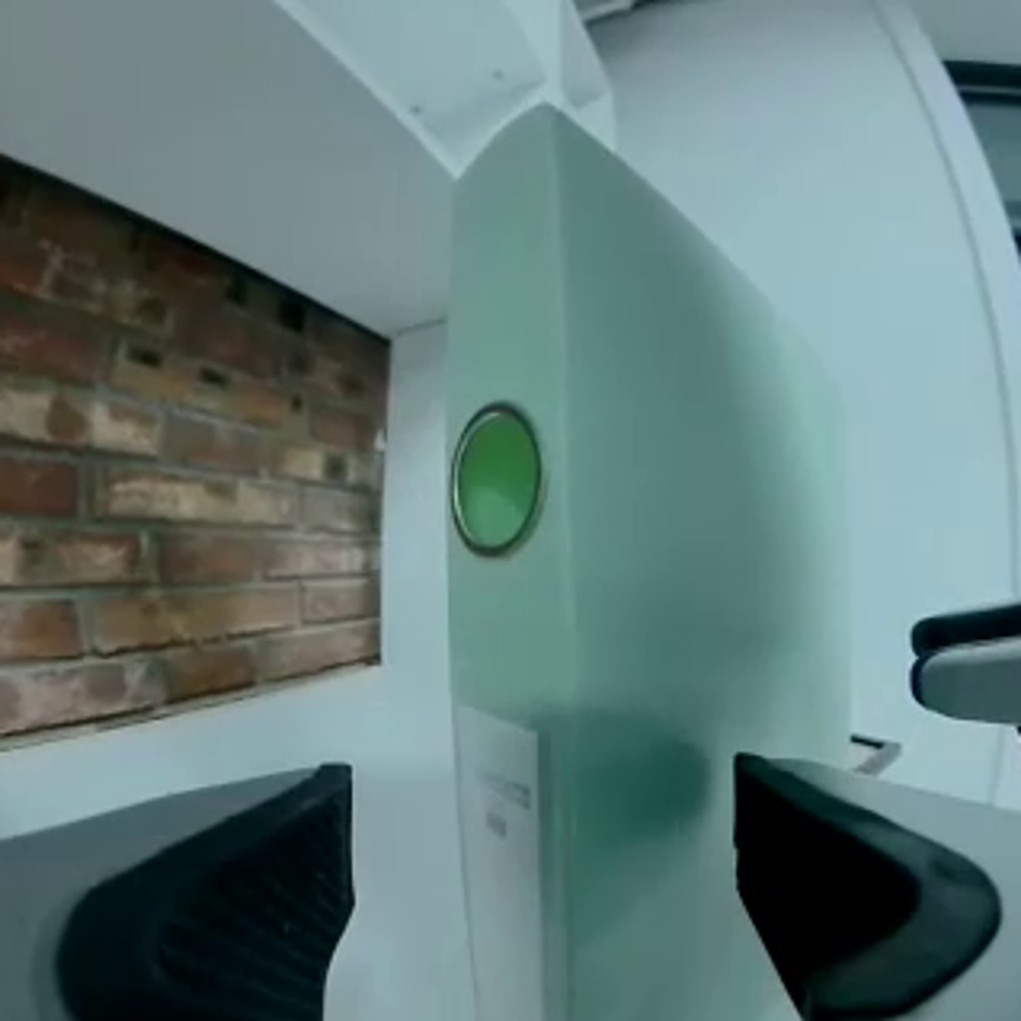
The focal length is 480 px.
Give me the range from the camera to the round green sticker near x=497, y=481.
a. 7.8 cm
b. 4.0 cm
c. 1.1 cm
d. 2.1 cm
a
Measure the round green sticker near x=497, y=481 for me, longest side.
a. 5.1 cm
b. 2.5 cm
b
